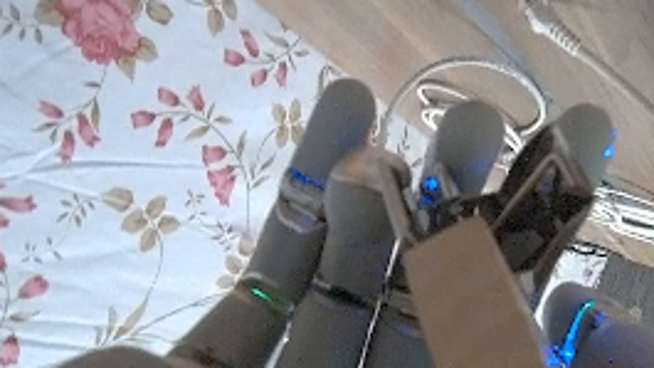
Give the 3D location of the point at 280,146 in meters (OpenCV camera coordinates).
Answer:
(-0.045, -0.033, 0.626)

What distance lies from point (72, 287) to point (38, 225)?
5.8 centimetres

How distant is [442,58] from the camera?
0.485 m

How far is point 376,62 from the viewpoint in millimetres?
579

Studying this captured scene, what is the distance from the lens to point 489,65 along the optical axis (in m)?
0.444

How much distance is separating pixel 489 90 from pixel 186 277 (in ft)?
1.130

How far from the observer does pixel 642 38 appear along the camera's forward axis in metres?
0.310

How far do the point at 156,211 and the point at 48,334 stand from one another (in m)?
0.139

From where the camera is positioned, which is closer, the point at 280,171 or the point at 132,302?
the point at 132,302

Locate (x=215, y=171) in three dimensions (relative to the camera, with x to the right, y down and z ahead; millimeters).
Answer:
(-106, -7, 588)

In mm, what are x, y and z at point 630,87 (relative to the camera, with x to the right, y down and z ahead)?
(203, -59, 357)

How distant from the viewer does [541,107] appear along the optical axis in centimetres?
46.4

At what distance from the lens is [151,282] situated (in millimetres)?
566

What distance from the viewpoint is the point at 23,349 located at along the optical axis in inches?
20.13

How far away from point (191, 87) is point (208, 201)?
0.100 metres

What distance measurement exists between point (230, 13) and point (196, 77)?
0.215 feet

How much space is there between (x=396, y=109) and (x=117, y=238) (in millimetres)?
338

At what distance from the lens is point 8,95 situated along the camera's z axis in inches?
19.17

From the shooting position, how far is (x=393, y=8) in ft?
1.447
